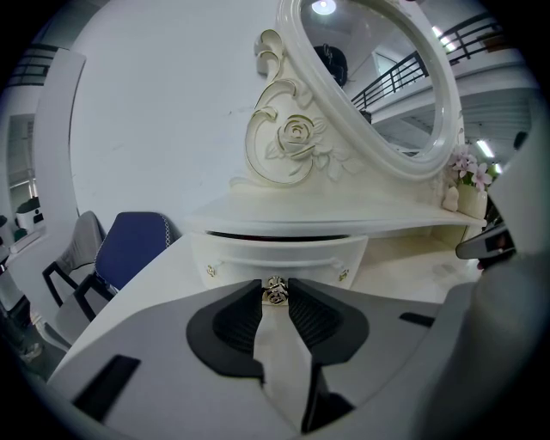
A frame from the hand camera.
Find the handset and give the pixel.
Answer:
can't see any handset
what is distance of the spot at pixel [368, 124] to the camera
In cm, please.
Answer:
16.1
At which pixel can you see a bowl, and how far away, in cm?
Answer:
not in this picture
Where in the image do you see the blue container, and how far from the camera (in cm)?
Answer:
not in the image
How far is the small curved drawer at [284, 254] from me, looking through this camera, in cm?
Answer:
10.0
